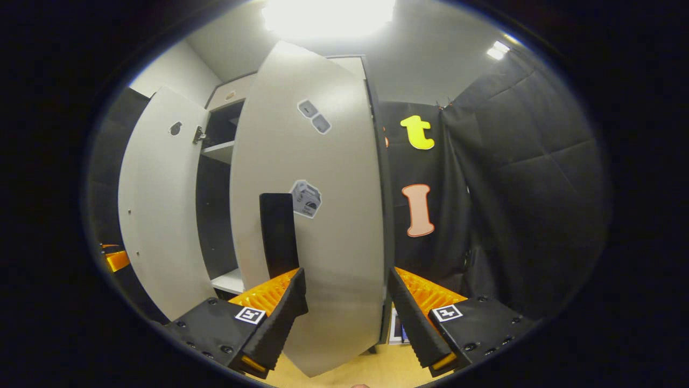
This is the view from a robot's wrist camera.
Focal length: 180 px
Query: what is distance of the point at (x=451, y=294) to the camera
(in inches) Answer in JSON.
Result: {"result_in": 3}
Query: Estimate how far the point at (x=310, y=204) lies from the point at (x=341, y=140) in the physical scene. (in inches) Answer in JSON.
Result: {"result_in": 6}
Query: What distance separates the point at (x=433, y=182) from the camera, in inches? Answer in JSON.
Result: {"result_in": 37}
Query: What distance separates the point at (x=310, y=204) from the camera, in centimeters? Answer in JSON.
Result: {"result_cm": 29}
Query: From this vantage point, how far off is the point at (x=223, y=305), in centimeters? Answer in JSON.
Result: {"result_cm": 6}
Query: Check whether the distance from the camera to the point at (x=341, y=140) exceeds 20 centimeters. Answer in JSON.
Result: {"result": true}
